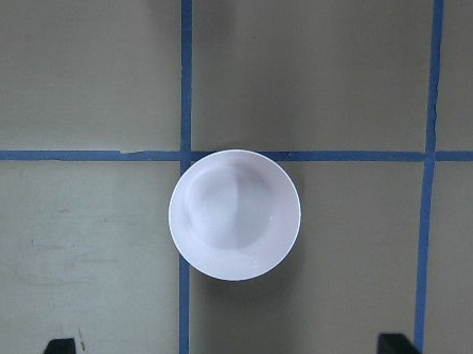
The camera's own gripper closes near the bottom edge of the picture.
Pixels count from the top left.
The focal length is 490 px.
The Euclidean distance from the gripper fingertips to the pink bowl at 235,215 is 326 millimetres.
